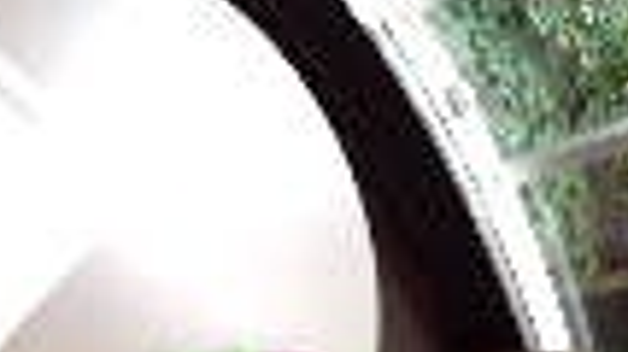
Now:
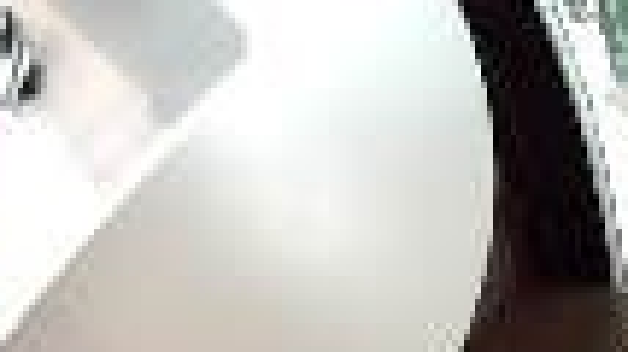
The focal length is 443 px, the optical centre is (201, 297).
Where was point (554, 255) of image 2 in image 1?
[463, 328]
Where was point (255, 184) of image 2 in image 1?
[153, 298]
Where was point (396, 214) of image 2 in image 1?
[283, 313]
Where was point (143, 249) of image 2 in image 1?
out of view
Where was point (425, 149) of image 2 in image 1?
[305, 255]
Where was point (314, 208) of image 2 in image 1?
[207, 315]
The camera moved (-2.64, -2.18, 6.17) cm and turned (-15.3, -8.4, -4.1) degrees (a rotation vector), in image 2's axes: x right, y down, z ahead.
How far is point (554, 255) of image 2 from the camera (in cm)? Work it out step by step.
In image 1: (463, 328)
Lens distortion: too large to triangulate
Depth by eye ~ 126.9 cm
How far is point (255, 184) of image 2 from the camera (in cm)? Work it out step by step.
In image 1: (153, 298)
Lens distortion: small
Without the rotation = (153, 298) rotated by (15.3, 8.4, 4.1) degrees = (222, 176)
Parallax in x = 222 - 255 = -33 px
Pixels from centre = 222 - 201 = 21 px
Depth = (focal length * move right - pixels from centre * move ahead) / parallax = (443 * (-2.64) - 21 * 6.17) / (-33) = (-1169.52 - 129.57) / (-33) = -1299.09 / (-33) = 39.4 cm
